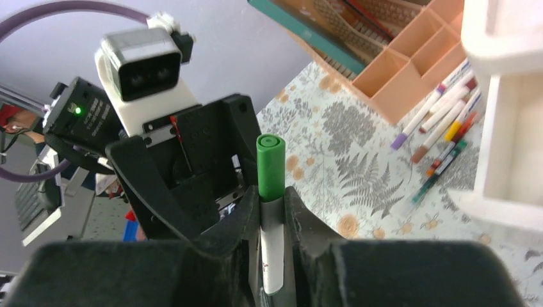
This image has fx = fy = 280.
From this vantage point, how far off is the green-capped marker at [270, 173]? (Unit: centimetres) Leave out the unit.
12.0
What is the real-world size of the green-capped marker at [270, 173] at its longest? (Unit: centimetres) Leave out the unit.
3.1
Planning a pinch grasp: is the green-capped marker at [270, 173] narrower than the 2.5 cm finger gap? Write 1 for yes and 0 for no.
1
